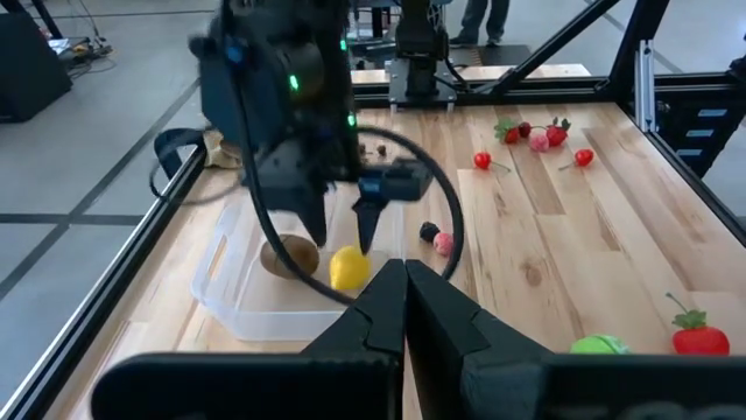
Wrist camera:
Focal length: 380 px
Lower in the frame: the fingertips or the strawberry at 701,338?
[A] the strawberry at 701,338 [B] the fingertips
A

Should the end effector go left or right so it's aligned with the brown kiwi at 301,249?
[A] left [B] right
A

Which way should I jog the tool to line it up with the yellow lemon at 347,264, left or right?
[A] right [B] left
B

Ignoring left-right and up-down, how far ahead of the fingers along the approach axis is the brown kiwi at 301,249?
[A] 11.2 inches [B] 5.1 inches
A

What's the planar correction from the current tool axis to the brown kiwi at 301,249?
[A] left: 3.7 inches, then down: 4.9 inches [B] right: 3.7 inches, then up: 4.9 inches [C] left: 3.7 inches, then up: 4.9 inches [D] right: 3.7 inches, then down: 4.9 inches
A

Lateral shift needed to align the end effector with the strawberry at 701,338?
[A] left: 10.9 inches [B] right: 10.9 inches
B

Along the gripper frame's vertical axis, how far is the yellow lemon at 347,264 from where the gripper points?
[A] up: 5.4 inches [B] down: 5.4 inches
B

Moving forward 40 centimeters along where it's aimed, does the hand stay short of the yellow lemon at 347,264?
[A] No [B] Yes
A

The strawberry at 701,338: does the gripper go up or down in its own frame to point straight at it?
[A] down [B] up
A

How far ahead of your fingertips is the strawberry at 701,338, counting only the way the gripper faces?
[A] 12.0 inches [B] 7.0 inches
B

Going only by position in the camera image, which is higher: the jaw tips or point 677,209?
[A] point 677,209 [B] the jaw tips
A

